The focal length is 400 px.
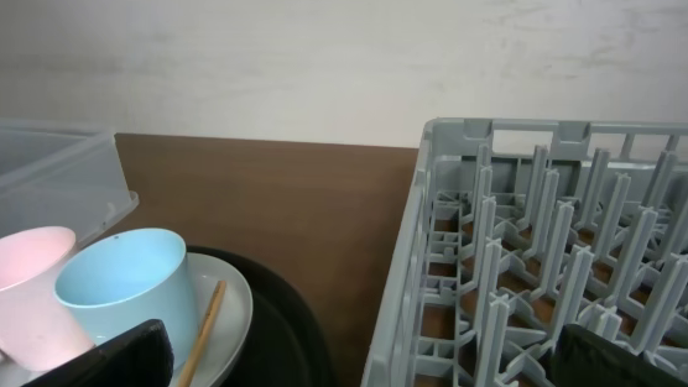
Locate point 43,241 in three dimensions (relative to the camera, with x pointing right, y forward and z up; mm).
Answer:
(-223, 306, -36)

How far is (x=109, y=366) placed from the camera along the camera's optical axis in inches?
2.93

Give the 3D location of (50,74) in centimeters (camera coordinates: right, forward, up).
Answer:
(-55.0, 77.0, 22.3)

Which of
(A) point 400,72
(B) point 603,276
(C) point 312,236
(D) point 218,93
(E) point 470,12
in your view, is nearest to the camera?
(B) point 603,276

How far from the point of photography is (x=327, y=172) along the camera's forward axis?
0.571 m

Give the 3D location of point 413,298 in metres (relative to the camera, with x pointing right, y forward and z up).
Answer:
(0.042, 0.241, -0.063)

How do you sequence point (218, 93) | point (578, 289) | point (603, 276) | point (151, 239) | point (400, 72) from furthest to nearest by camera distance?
1. point (218, 93)
2. point (400, 72)
3. point (603, 276)
4. point (151, 239)
5. point (578, 289)

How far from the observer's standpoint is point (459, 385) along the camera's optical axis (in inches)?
9.96

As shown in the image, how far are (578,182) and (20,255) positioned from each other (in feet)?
1.652

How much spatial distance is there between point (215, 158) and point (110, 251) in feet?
1.234

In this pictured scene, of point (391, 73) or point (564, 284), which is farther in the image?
point (391, 73)

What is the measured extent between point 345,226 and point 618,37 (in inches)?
15.99

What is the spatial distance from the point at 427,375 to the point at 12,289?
266mm

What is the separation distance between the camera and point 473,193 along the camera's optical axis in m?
0.411

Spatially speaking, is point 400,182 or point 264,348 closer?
point 264,348

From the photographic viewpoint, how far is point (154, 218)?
1.636ft

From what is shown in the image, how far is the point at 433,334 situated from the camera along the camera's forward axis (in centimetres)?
29.9

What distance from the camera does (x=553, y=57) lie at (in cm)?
50.8

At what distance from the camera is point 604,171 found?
386mm

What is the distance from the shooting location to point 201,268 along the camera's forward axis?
0.370m

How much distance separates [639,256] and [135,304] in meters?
0.346

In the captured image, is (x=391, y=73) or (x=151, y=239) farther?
(x=391, y=73)

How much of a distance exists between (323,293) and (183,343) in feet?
0.415
